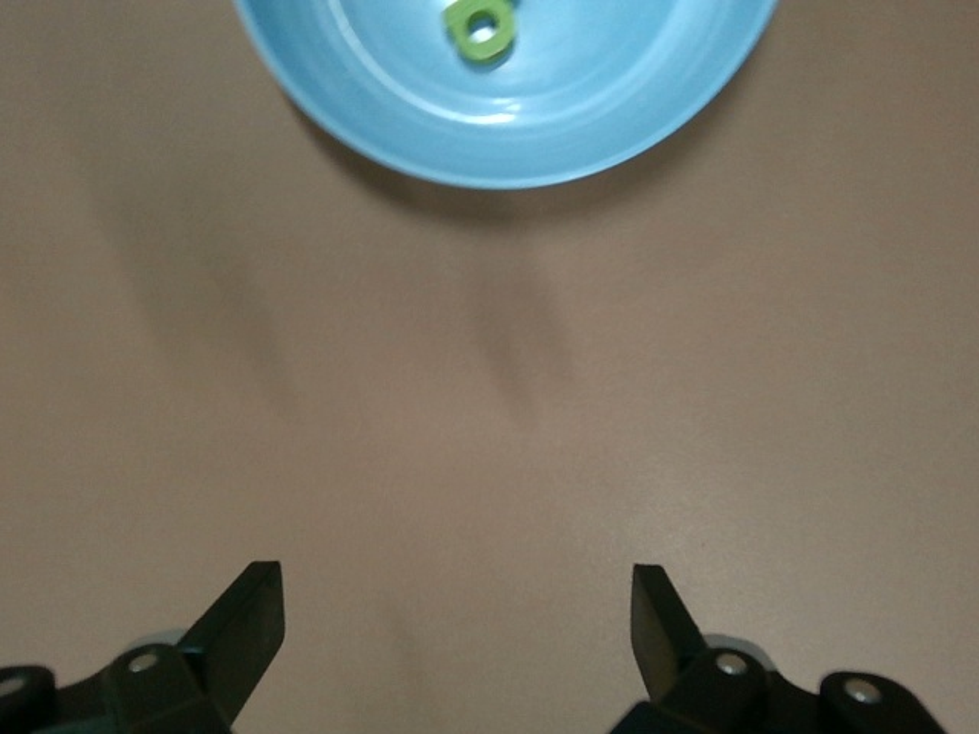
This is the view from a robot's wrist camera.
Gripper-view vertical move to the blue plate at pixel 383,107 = Up.
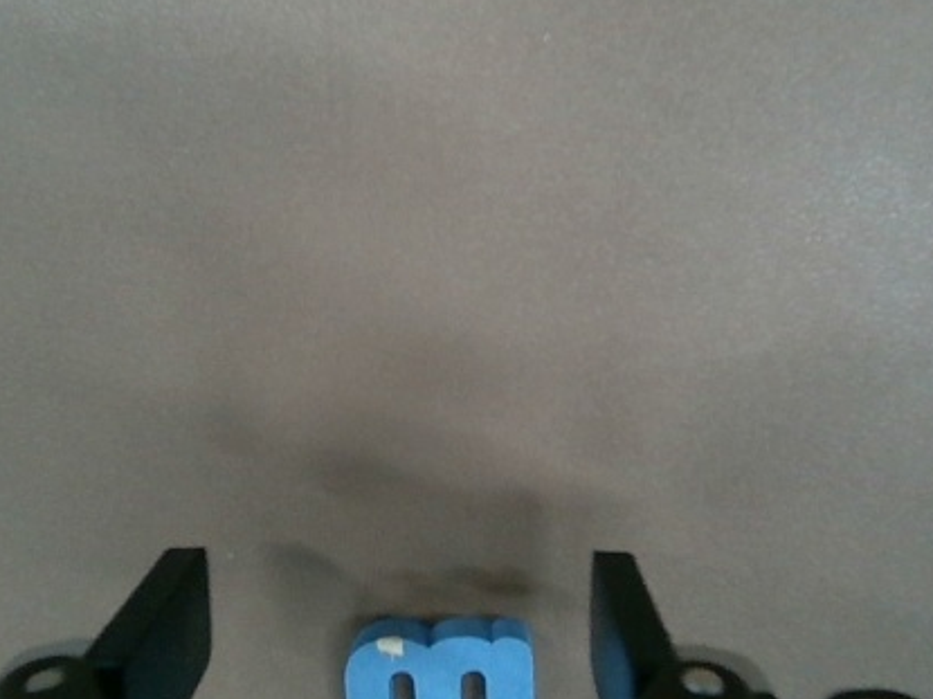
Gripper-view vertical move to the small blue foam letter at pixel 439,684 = Down.
